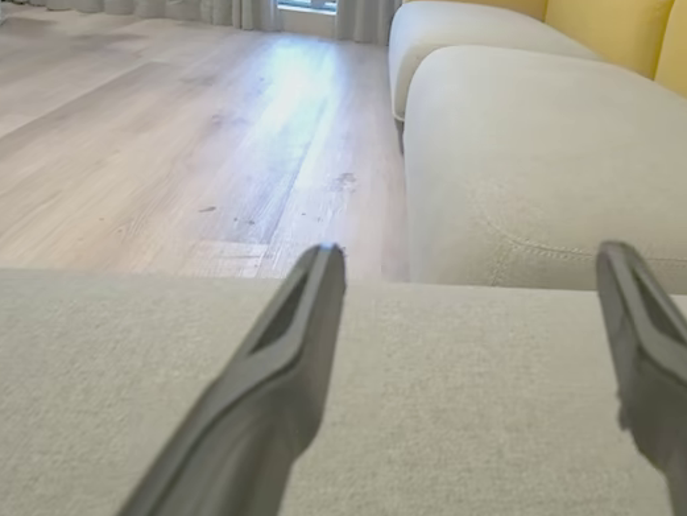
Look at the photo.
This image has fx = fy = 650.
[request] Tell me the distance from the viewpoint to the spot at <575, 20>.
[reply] About 82.8 in.
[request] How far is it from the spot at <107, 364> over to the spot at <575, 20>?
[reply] About 85.9 in, straight-line.
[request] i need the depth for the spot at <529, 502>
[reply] I'd estimate 9.5 in.
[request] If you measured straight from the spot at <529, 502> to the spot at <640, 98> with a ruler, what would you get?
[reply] Looks like 39.2 in.
